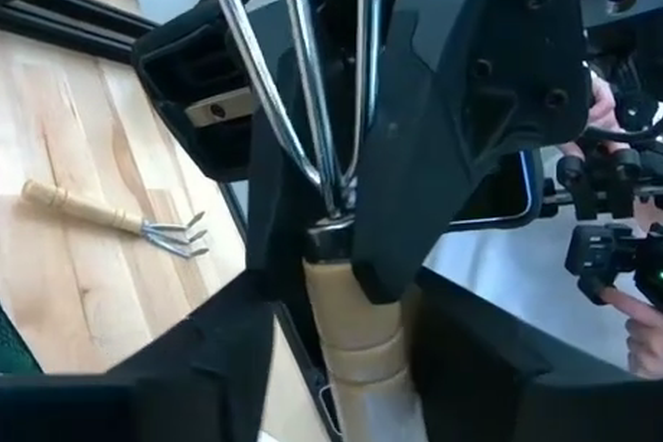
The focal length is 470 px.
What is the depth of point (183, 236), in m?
0.44
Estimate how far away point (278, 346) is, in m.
0.44
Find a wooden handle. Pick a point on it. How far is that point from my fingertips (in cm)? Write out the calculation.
Where the fingertips would meet: at (338, 280), depth ≈ 11.0 cm
Wooden handle: at (359, 326), depth ≈ 8.0 cm
Ahead = object depth − fingertip depth = 8.0 − 11.0 = -3.0 cm
Right of the fingertips ≈ 0.1 cm
Down from the fingertips ≈ 0.3 cm
Distance = √(ahead² + right² + down²) = √((-3.0)² + 0.1² + 0.3²) = 3.0 cm
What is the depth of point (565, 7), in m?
0.10
